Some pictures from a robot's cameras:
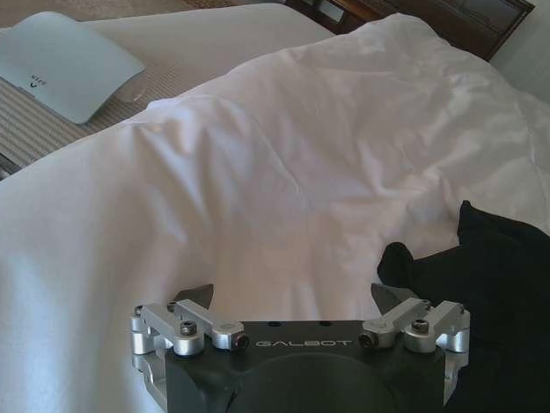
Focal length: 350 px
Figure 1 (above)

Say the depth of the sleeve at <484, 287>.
Approximately 28 cm
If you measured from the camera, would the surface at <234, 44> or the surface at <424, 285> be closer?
The surface at <424, 285>
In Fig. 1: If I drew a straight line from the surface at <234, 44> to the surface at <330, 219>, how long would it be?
Approximately 78 cm
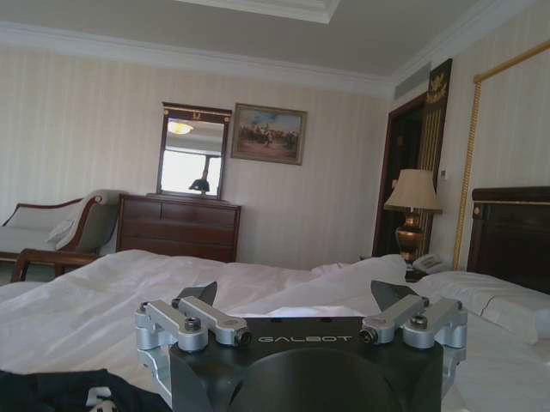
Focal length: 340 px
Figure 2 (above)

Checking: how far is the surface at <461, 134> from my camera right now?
Approximately 242 cm
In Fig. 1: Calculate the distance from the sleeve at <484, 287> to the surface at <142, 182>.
Approximately 27 cm
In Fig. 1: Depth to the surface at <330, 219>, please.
Approximately 34 cm
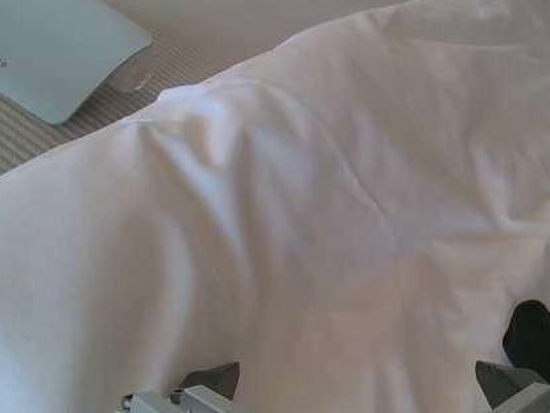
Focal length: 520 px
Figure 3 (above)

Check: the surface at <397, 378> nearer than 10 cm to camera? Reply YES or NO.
NO
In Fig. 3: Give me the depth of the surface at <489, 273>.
Approximately 32 cm
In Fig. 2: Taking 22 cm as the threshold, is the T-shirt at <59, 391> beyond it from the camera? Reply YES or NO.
YES
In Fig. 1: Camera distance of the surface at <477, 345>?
Approximately 25 cm
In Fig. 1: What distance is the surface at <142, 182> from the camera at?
Approximately 22 cm
